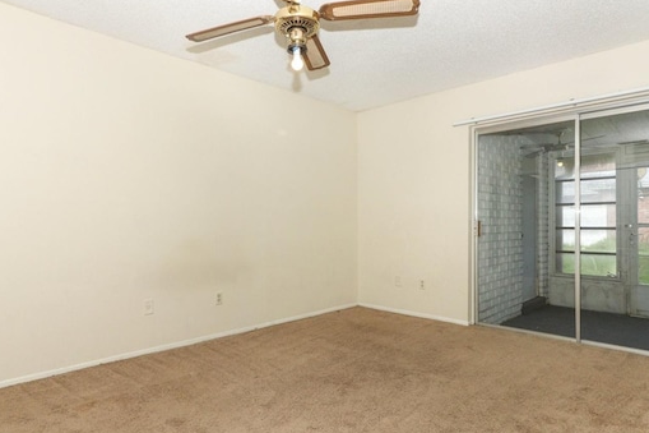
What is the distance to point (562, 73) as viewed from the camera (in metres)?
3.91

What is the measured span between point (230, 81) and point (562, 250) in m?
4.08

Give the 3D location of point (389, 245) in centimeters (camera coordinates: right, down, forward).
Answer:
(85, 39, 526)

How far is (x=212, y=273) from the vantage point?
156 inches

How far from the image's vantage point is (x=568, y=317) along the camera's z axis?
458 centimetres

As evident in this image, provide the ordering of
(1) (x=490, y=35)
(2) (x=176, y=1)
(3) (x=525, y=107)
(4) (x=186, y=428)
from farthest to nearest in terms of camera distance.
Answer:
(3) (x=525, y=107) → (1) (x=490, y=35) → (2) (x=176, y=1) → (4) (x=186, y=428)

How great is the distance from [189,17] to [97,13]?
2.21 ft

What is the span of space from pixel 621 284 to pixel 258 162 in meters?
4.07

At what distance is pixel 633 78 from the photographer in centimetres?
353

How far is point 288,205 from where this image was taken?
471 centimetres

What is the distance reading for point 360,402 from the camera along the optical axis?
8.42 feet

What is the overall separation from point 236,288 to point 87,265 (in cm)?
145

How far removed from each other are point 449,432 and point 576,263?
2.52m

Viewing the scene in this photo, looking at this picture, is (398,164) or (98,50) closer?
(98,50)

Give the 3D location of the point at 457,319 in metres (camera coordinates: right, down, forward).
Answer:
(1.51, 1.18, 4.60)

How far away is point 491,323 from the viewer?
456 cm

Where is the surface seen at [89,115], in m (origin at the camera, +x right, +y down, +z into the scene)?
(-1.91, -0.82, 3.19)

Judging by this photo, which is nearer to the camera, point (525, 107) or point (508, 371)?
point (508, 371)

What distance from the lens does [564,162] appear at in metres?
4.59

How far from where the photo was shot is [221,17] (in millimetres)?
3006

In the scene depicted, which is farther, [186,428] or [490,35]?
[490,35]

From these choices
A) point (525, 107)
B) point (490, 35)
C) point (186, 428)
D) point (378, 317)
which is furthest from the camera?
point (378, 317)

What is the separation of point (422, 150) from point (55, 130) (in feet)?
12.5
